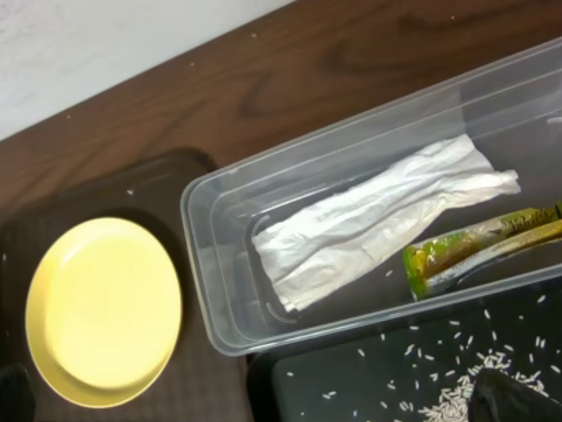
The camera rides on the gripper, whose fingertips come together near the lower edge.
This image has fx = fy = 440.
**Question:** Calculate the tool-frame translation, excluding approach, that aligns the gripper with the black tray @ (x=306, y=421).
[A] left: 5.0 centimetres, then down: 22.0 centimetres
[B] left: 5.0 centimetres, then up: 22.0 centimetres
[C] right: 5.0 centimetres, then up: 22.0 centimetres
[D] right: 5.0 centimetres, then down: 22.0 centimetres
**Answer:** [D]

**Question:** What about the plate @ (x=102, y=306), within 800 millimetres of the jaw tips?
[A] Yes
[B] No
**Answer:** [A]

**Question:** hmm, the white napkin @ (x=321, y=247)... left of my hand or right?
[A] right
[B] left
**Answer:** [A]

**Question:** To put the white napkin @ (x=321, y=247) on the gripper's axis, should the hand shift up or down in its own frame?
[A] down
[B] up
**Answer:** [A]

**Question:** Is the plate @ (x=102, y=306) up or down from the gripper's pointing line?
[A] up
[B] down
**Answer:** [B]

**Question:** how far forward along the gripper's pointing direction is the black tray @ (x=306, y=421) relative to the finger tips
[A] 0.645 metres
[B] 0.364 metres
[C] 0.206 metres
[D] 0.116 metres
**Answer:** [C]

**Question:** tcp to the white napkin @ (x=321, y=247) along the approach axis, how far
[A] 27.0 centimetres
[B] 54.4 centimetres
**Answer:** [A]

